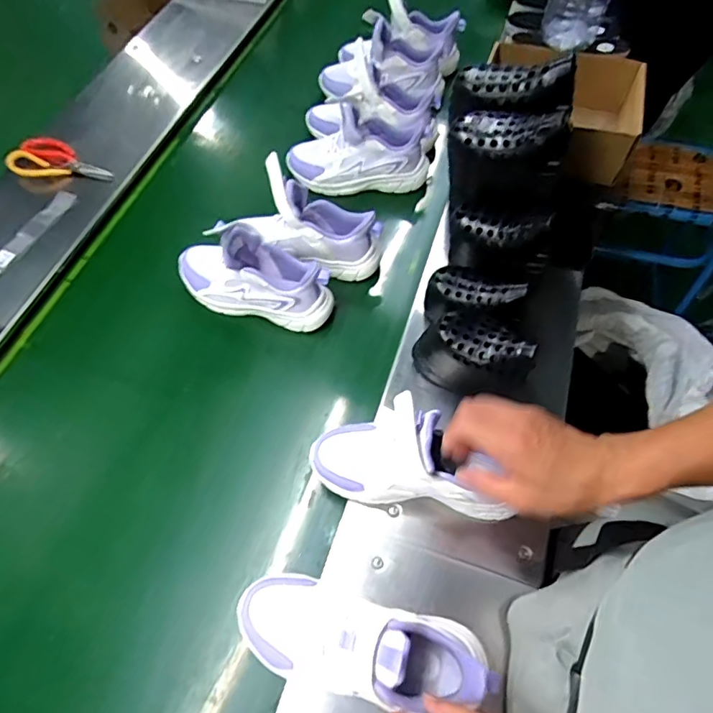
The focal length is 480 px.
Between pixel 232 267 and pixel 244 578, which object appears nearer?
pixel 244 578

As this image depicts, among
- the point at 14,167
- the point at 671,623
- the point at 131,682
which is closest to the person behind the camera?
the point at 671,623

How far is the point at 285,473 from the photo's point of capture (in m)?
0.65

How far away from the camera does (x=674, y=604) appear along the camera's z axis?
10.27 inches

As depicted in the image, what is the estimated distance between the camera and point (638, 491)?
0.37m

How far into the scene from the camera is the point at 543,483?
38.0 centimetres

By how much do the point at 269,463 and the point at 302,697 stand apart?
27.5 centimetres

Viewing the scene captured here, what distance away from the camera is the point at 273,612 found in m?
0.49

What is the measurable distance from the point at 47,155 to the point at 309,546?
0.83m

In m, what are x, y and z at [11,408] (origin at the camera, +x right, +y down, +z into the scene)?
(-0.462, 0.070, 0.645)

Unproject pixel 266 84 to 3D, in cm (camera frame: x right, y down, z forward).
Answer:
(-20.9, -63.1, 111.6)

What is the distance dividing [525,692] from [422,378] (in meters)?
0.37

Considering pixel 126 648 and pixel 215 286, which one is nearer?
pixel 126 648

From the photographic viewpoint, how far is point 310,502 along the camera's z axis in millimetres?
616

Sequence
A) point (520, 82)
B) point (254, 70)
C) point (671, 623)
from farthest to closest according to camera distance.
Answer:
1. point (254, 70)
2. point (520, 82)
3. point (671, 623)

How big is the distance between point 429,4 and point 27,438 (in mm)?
1476

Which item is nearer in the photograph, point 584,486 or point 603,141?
point 584,486

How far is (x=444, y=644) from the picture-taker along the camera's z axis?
436 millimetres

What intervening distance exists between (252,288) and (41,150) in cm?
53.6

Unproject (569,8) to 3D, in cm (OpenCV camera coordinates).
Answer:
(37.2, -60.9, 84.1)

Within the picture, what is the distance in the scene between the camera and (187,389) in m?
0.69

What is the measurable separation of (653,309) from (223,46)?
1.15 metres

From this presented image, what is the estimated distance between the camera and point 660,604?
0.27 metres
